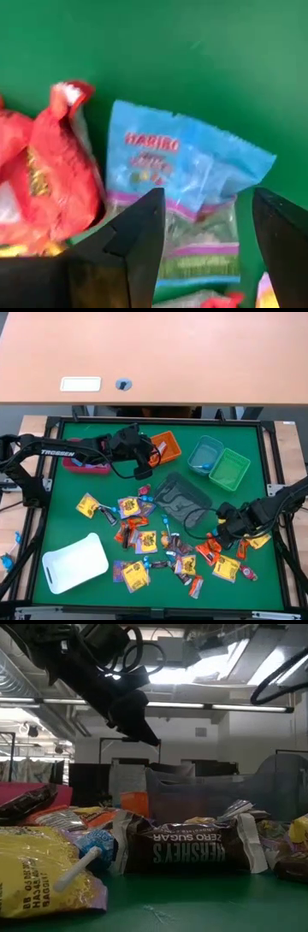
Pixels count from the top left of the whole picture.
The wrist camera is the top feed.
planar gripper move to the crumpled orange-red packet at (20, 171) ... 8.8 cm left / 0.2 cm up.
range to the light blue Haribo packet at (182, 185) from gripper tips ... 2.3 cm.
